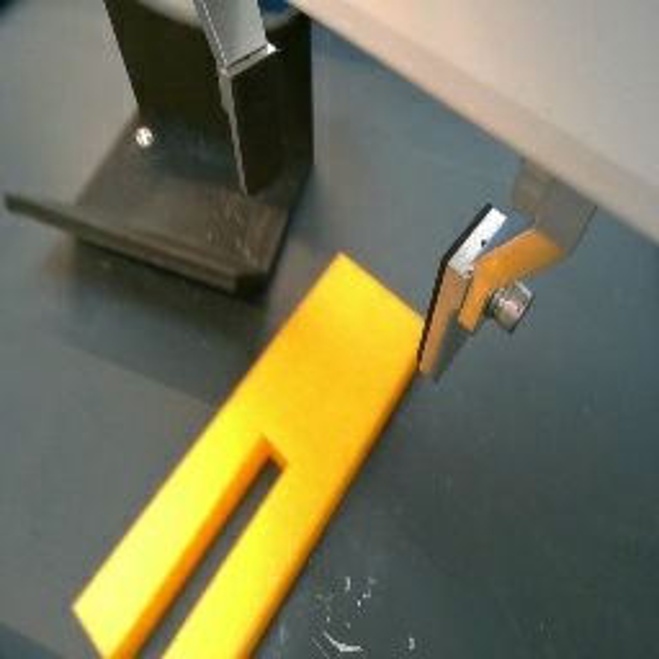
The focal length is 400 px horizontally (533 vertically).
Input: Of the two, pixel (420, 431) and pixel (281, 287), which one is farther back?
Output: Pixel (281, 287) is the farther one.
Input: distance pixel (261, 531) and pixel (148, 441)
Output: Best guess: 2.7 inches.
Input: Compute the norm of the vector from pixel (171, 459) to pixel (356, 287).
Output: They're about 4.0 inches apart.
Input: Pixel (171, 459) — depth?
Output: 6.9 inches.
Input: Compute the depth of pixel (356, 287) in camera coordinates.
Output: 7.4 inches from the camera.
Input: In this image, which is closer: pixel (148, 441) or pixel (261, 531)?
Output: Pixel (261, 531), by the look of it.
